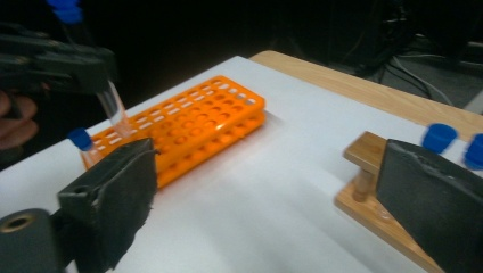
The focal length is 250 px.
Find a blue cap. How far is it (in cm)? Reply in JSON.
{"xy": [78, 135], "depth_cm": 23.1}
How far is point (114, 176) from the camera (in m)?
0.07
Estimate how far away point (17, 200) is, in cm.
34.6
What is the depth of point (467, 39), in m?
1.22
